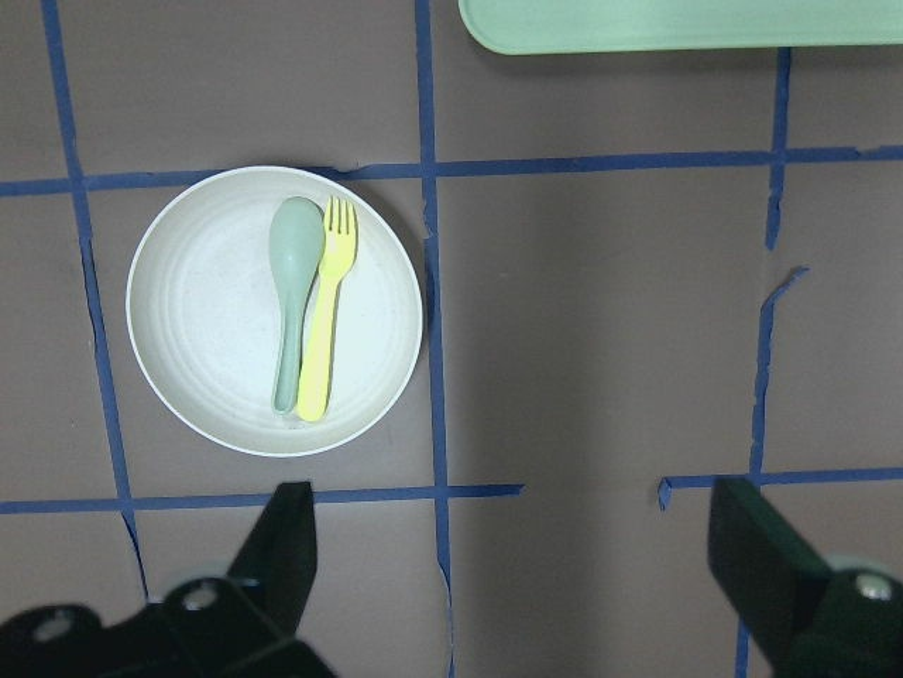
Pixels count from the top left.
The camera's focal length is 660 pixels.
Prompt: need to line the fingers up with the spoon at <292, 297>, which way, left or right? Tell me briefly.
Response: The answer is left.

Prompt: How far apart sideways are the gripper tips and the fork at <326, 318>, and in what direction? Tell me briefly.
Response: 11.2 cm left or so.

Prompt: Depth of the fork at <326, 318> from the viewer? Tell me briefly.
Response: I'd estimate 45.6 cm.

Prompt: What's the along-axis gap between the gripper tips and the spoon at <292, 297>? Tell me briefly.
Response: The spoon at <292, 297> is 30.5 cm ahead.

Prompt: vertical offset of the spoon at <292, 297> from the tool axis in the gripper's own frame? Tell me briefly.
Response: Offset is 0.3 cm up.

